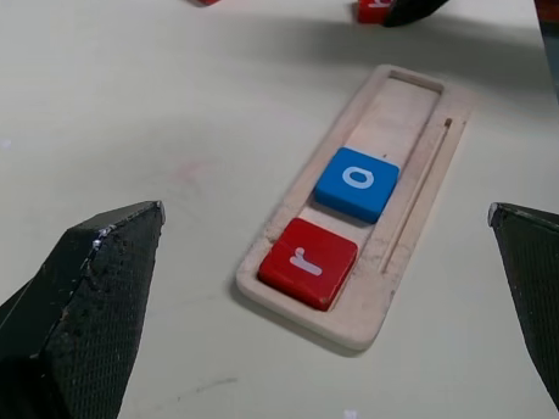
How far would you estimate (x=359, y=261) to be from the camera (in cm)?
20.7

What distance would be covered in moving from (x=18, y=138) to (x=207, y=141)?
0.10 m

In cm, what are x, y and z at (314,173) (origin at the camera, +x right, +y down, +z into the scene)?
(1.8, -1.8, 24.0)

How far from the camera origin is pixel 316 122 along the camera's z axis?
268 mm

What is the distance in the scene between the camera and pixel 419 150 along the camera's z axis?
25.5 centimetres

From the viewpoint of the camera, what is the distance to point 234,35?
0.32 m

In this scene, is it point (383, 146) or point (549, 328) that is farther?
point (383, 146)

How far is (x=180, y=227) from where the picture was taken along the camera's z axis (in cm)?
22.2

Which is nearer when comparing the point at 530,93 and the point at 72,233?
the point at 72,233

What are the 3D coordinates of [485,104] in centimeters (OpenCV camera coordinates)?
(12.5, -6.4, 28.4)

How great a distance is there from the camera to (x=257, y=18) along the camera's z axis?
13.20 inches

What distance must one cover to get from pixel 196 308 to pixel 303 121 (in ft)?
0.40

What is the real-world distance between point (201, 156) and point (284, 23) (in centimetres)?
14.1

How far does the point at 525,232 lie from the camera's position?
0.298 ft

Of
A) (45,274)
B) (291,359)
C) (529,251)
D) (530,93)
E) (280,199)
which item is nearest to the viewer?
(45,274)

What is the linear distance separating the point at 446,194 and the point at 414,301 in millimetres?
65

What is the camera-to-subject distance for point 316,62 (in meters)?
0.30

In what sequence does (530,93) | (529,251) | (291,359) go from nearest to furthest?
(529,251), (291,359), (530,93)

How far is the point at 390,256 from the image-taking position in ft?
0.69

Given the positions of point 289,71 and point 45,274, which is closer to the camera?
point 45,274

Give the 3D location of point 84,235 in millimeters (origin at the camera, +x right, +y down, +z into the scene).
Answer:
(-30, 4, 76)

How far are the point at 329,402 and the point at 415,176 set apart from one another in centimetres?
12.2
